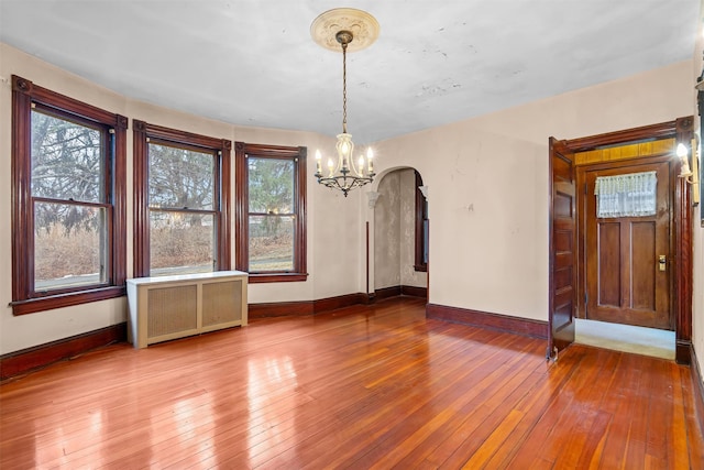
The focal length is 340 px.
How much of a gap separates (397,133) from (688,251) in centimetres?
380

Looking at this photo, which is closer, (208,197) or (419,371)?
(419,371)

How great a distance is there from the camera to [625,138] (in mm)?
3574

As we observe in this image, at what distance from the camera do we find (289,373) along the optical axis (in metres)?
3.17

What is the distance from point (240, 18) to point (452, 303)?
4.24m

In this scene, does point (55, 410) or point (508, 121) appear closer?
point (55, 410)

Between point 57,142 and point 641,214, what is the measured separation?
279 inches

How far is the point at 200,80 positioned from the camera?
3.63 metres

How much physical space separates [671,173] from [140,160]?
22.1 feet

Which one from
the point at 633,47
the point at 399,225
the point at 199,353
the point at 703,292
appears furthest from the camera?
the point at 399,225

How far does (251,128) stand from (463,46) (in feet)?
11.2

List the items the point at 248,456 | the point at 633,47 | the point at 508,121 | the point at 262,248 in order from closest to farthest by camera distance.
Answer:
the point at 248,456 → the point at 633,47 → the point at 508,121 → the point at 262,248

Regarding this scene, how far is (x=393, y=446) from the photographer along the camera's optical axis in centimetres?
209

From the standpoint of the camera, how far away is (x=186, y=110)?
4.56m

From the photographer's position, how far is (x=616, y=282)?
4.94 m

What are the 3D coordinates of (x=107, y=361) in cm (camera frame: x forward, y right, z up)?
(347, -247, -128)

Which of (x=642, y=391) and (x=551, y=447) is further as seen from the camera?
(x=642, y=391)

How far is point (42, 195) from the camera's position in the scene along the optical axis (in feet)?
11.0

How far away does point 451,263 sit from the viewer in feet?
16.5

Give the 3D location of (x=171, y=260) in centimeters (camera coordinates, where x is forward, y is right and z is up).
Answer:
(459, -242, -34)

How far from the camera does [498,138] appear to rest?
4508 mm

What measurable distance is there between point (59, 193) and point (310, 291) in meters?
3.36

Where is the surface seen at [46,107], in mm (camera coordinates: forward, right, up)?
(3400, -3016, 1261)
